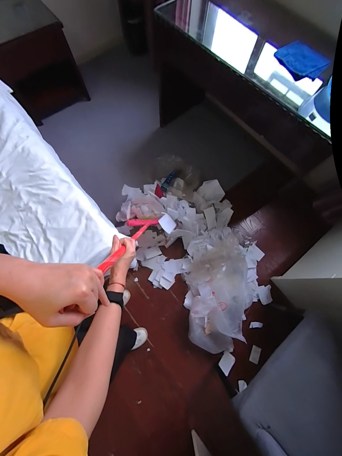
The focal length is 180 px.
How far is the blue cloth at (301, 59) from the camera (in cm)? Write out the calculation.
Edges: (282, 46), (317, 78)
Real size ~ 21.7 cm
Apparent size = sqrt((317 - 282)**2 + (78 - 46)**2) = 47 px
Depth = focal length * real size / apparent size = 180 * 21.7 / 47 = 83.1 cm
